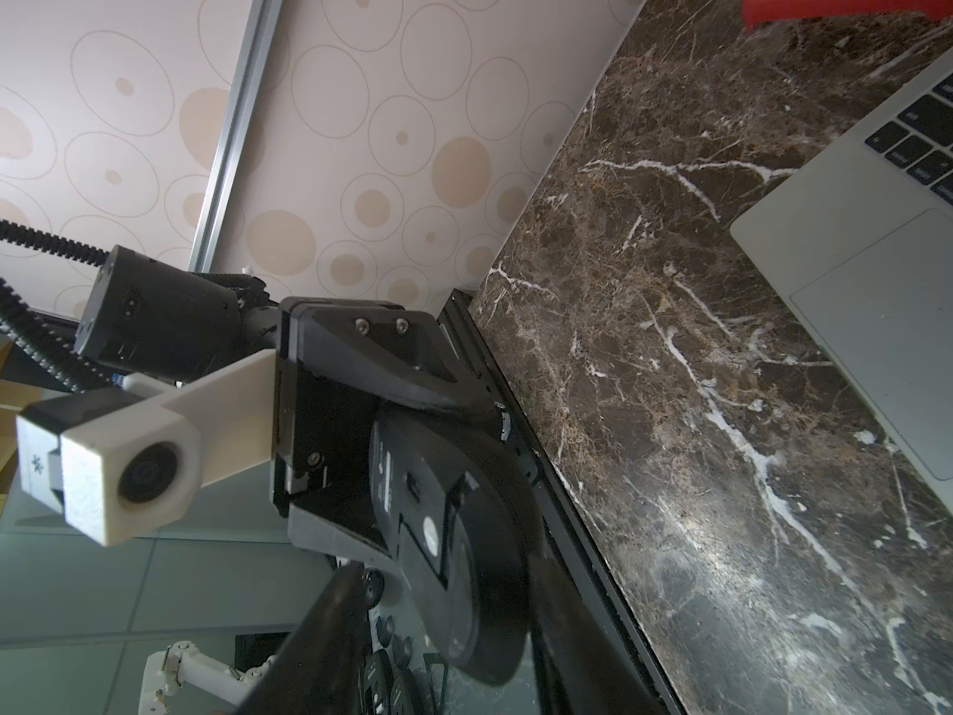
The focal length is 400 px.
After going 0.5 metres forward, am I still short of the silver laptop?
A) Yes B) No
B)
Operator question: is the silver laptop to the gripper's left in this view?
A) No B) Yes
A)
